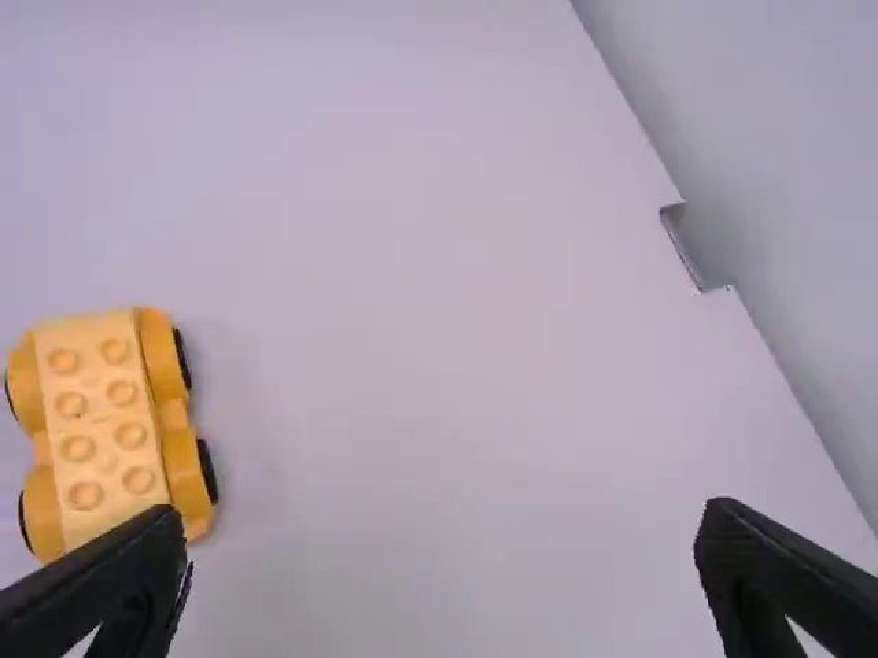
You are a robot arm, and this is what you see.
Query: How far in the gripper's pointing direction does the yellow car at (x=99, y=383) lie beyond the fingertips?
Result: 94 mm
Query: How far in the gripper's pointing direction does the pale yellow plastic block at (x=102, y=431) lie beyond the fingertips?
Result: 83 mm
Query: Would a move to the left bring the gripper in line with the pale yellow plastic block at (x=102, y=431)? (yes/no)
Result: yes
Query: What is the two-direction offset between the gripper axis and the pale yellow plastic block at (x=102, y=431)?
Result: 120 mm to the left; 40 mm down
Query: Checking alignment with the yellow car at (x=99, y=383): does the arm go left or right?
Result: left
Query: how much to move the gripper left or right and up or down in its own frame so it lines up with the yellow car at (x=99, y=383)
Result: 124 mm to the left; 26 mm down
